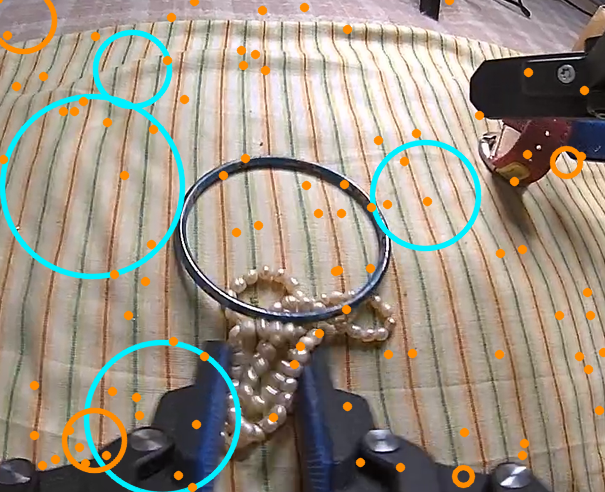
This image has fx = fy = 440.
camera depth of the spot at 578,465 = 117 mm
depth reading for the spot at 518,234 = 166 mm
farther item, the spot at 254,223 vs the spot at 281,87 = The spot at 281,87
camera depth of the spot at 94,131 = 153 mm
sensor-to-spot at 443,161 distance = 180 mm
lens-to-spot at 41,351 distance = 107 mm
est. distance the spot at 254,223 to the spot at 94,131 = 75 mm
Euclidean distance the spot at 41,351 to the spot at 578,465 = 178 mm
